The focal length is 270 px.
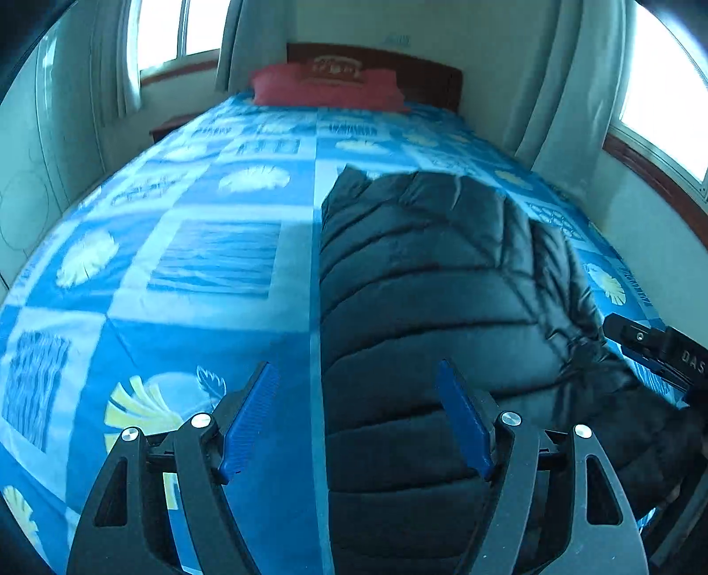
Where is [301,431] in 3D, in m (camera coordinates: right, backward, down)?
(-0.040, -0.173, 0.099)

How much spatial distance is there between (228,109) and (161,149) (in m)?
0.587

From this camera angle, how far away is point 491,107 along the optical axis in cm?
103.8

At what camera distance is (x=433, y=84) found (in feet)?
4.207

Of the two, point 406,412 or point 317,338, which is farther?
point 317,338

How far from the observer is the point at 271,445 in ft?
0.529

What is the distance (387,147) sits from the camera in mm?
634

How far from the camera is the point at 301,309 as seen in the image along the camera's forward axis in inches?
9.84

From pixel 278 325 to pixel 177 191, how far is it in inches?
13.82

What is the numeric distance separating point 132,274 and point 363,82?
134.3 centimetres

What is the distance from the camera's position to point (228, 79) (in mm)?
1070

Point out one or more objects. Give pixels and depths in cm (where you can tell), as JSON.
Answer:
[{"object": "bed", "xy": [177, 248], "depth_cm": 28.0}, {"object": "black quilted jacket", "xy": [424, 300]}, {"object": "red pillow", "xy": [326, 86], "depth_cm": 99.4}]

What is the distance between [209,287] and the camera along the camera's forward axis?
248 millimetres

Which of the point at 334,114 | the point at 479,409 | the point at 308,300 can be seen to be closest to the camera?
the point at 479,409

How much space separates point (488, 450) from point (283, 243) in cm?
29.9

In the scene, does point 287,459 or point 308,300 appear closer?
point 287,459

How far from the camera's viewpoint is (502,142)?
100.3 cm

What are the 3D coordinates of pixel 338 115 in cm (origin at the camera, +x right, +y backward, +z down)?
(-7.2, -87.2, -68.6)
